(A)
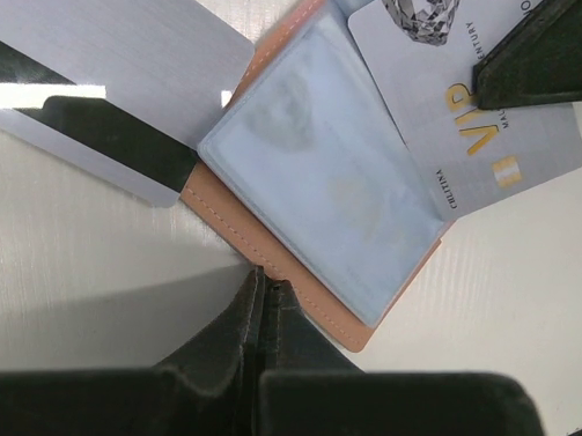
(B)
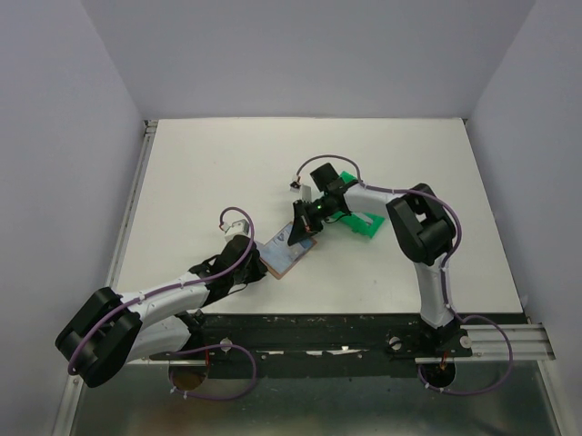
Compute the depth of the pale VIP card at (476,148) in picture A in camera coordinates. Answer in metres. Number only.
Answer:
0.162
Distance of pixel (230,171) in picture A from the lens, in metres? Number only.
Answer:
0.132
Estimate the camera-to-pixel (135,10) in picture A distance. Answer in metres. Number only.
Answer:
0.120
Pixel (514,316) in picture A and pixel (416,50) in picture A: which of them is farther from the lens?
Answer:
pixel (514,316) in picture A
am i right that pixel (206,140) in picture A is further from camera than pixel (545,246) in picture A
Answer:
no
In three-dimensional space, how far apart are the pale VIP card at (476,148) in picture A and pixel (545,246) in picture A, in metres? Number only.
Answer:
0.093
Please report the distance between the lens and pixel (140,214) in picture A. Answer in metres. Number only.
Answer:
0.130
